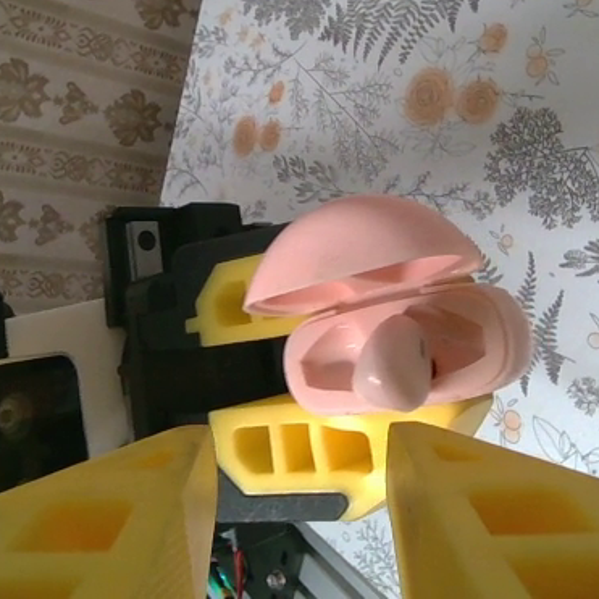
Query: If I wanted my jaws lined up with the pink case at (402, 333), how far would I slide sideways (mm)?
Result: For the pink case at (402, 333): 18mm right.
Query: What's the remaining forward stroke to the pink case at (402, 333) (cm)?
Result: Around 2.1cm forward.
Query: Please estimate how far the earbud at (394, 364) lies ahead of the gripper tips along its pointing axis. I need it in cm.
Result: Looks like 1.6cm.
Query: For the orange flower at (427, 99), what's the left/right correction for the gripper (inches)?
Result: It comes to 3.6in right.
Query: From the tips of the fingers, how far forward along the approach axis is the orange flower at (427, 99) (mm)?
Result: It's 348mm.
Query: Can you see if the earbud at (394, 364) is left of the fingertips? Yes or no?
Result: no
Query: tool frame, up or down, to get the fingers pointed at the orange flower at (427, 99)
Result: Move the gripper down.
